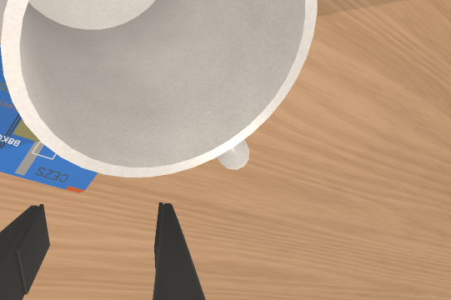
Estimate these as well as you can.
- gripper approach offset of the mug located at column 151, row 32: 4.6 centimeters
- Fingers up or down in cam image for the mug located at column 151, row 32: up
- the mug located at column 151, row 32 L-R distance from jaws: 1.2 centimeters right
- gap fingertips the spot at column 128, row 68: 4.9 centimeters
